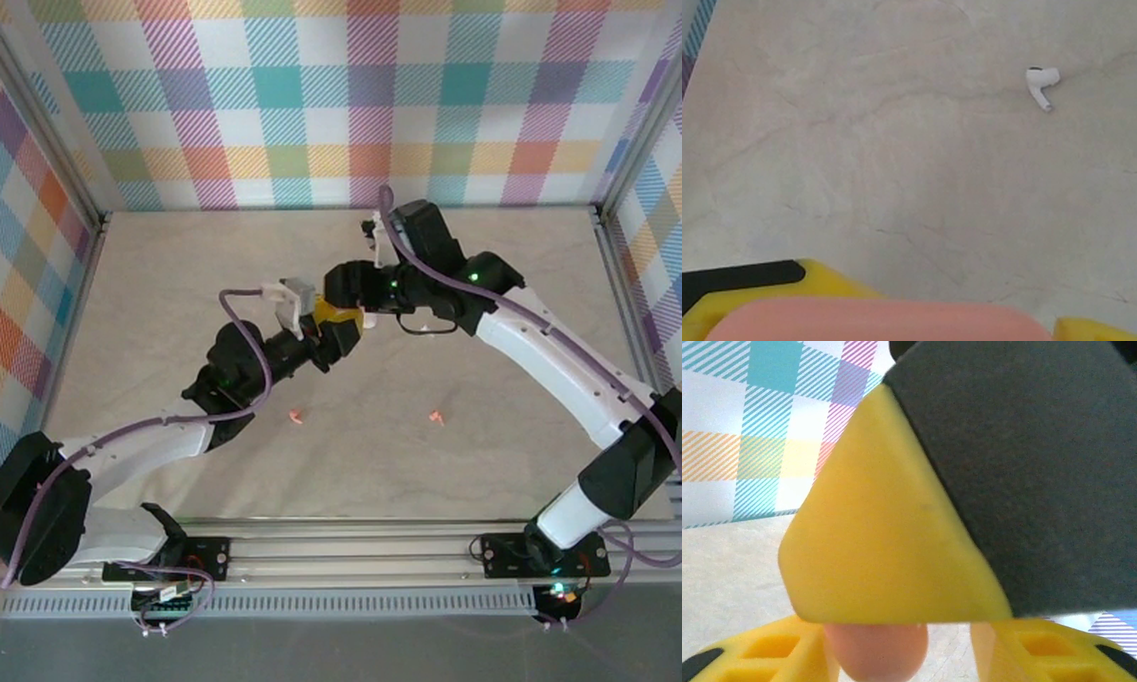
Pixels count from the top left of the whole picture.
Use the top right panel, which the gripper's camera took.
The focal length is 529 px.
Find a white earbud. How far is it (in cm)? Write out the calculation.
Pixel: (1040, 84)
Endpoints: (1042, 69), (1042, 109)
Size in pixels = 109 - 69 = 40 px
Physical size ≈ 2.8 cm
Depth = focal length × physical size / size in pixels = 529 × 2.8 / 40 = 37.0 cm
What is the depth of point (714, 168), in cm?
58.4
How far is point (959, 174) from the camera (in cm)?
40.7
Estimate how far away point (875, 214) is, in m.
0.445
